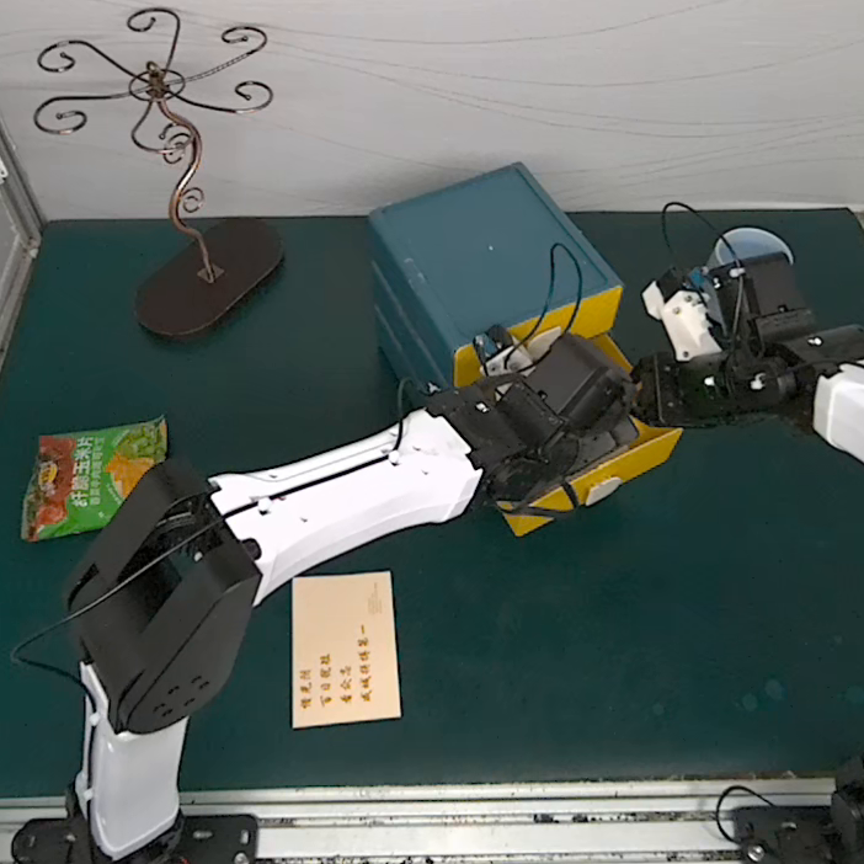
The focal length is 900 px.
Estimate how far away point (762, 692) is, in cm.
84.8
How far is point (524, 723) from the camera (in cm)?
82.3
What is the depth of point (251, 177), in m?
1.202
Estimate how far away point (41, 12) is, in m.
0.997
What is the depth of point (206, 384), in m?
1.103
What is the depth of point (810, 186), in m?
1.233
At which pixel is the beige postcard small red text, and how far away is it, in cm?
(346, 666), 86.0 cm
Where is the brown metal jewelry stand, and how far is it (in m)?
(198, 293), 1.130 m
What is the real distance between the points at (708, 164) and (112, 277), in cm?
80.4
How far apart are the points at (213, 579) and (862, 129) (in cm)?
104.8
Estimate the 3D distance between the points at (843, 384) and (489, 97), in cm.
62.6
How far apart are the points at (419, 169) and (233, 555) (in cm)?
77.5
